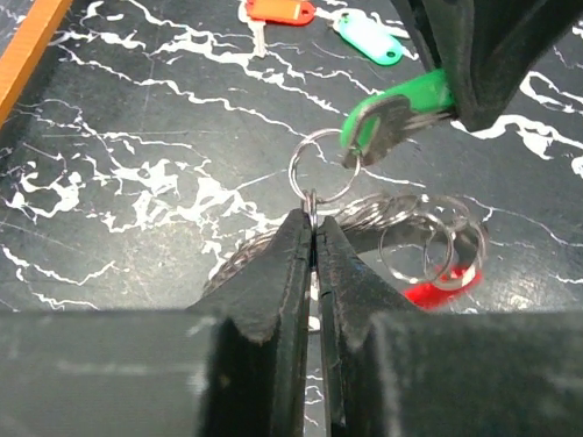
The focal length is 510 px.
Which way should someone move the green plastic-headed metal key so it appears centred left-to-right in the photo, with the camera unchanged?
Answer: Left
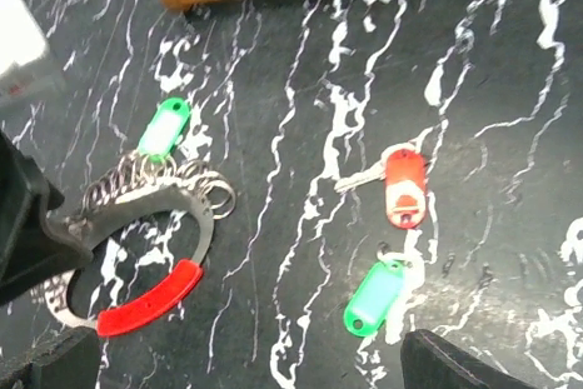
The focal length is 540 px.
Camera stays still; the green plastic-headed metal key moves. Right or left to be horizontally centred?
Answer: Right
